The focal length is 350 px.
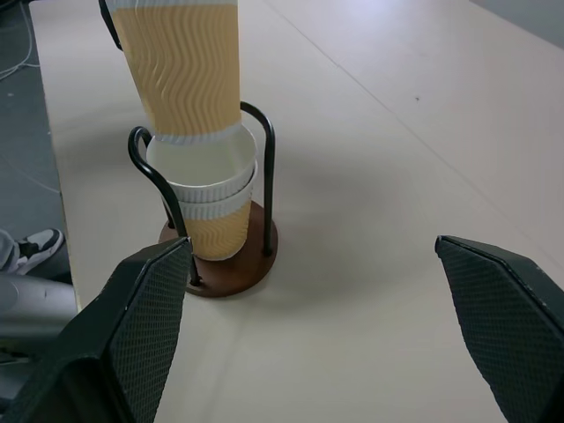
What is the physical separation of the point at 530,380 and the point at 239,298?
0.768 feet

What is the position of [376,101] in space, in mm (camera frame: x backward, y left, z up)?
(-452, -129, 143)

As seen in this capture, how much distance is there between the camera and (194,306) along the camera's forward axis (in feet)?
0.908

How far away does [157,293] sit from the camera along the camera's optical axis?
76 mm

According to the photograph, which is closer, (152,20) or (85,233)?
(152,20)

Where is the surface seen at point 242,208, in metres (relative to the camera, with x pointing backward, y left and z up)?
(-0.251, 0.025, 0.002)

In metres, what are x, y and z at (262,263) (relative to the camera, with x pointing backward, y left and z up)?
(-0.298, 0.013, -0.044)

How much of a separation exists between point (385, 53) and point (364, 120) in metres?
0.173

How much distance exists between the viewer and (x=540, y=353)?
0.063 metres

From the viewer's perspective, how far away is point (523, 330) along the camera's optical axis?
67mm

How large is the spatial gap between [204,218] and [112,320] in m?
0.179

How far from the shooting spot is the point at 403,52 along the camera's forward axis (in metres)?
0.531

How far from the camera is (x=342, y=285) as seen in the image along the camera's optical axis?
0.959ft

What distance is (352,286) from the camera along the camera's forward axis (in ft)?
0.955

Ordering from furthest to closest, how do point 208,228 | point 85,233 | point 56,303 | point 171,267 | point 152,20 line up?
point 56,303
point 85,233
point 208,228
point 152,20
point 171,267

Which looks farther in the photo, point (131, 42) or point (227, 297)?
point (227, 297)

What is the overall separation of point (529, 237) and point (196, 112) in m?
0.337

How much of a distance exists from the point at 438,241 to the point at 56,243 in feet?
4.006

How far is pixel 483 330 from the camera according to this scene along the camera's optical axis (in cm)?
8.0

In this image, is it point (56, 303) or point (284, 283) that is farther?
point (56, 303)

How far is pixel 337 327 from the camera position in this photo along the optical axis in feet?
0.889

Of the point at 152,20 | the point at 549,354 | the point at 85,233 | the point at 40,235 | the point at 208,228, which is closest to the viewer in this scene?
the point at 549,354

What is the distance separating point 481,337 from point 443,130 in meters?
0.399
